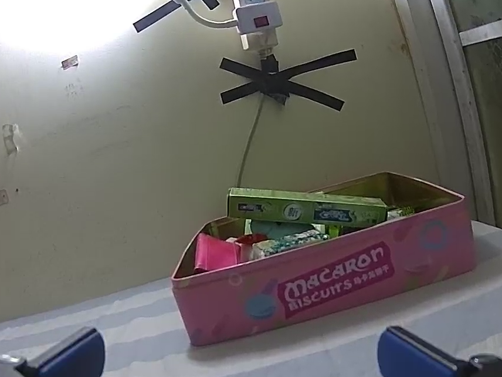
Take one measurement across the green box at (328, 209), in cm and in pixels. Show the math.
Actual size ≈ 19.7 cm
Edge pixels: (227, 201), (386, 214)
Apparent size = √((386 − 227)² + (214 − 201)²) = 160 px
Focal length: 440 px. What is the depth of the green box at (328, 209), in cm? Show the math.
Depth = focal length × actual size / apparent size = 440 × 19.7 / 160 = 54.2 cm
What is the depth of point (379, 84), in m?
0.658
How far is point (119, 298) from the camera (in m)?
0.645
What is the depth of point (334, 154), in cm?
67.8
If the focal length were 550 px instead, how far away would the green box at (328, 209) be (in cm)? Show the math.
Depth = focal length × actual size / apparent size = 550 × 19.7 / 160 = 67.7 cm
